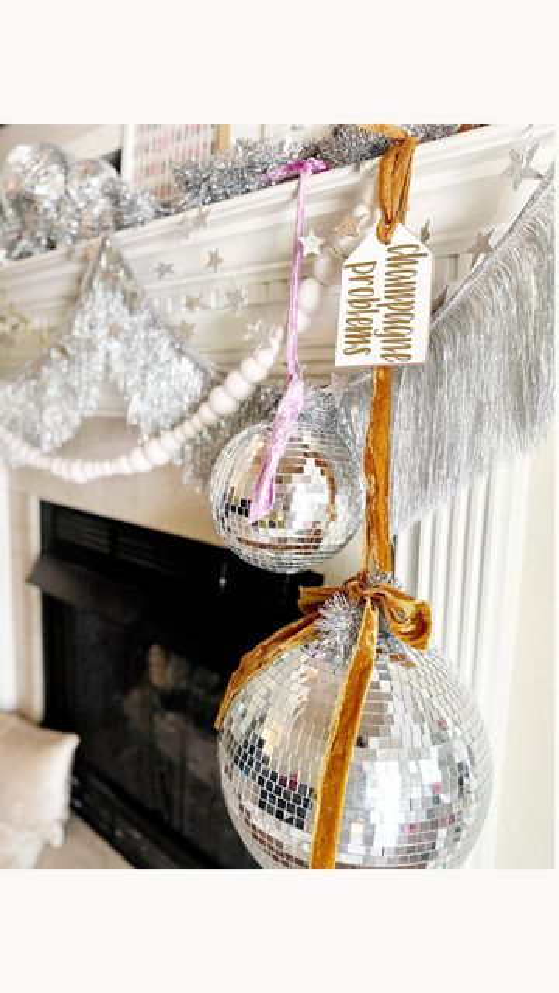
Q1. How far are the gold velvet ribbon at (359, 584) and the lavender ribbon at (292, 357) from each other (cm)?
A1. 20.8 cm

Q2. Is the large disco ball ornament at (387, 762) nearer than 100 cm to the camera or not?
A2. yes

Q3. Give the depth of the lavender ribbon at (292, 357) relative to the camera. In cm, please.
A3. 67.4 cm

